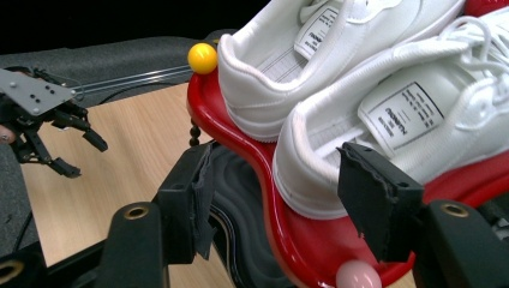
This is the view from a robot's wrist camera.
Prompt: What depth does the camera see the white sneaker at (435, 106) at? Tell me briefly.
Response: From the lens, the white sneaker at (435, 106) is about 0.173m away.

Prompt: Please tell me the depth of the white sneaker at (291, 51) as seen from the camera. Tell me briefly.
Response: From where the picture was taken, the white sneaker at (291, 51) is about 0.252m away.

